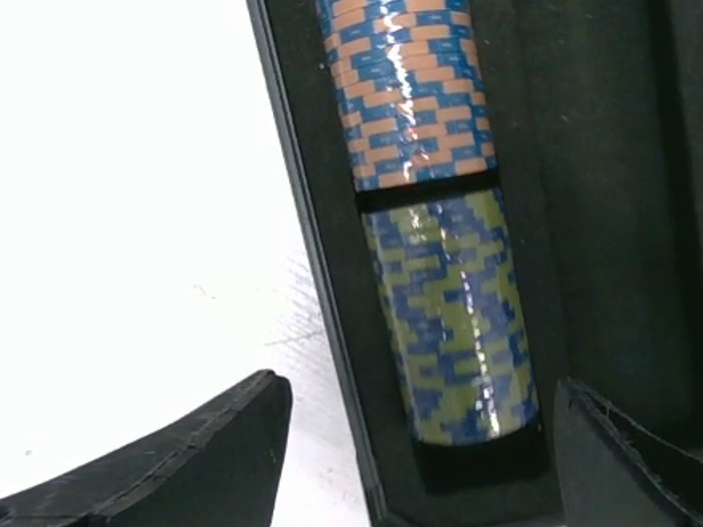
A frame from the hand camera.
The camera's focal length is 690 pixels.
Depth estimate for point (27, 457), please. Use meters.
0.282
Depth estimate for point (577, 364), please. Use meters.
0.213
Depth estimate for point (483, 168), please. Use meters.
0.180
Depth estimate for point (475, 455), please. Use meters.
0.204
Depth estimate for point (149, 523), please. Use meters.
0.081
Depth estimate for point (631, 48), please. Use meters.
0.195
